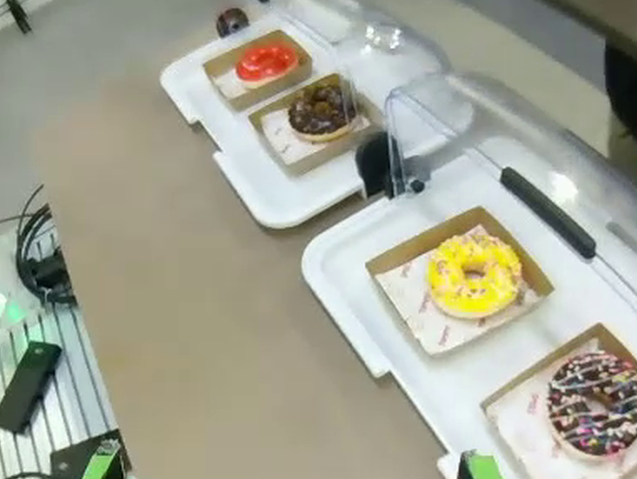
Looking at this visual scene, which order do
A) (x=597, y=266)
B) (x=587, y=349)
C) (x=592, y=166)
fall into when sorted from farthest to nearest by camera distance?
(x=587, y=349) > (x=592, y=166) > (x=597, y=266)

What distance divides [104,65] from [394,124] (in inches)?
103.99

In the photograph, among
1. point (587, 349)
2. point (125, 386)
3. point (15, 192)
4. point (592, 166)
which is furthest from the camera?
point (15, 192)

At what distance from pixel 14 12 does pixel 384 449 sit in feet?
13.241

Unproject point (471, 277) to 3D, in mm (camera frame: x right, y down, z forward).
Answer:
(155, 37, 600)

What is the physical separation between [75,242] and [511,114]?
589mm

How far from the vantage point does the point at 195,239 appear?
73.4 cm

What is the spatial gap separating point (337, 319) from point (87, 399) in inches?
16.91

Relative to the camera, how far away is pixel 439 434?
0.494 metres

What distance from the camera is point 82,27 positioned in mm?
3251

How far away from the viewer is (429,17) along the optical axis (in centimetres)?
248.8

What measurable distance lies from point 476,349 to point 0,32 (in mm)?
4210

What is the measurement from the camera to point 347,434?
21.08 inches

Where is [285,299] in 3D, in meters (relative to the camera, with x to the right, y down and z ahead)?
(-0.035, 0.064, 0.647)

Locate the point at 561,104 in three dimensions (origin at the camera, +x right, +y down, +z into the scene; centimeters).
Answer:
(85.6, -48.6, 198.6)

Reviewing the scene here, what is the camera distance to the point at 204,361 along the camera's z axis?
0.620 metres

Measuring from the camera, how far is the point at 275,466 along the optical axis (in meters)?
0.529

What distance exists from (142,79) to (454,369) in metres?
0.757

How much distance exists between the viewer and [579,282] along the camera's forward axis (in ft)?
1.885

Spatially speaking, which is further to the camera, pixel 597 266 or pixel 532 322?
pixel 532 322

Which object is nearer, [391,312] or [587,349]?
[587,349]

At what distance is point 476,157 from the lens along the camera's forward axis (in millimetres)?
466

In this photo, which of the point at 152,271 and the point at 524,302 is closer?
the point at 524,302
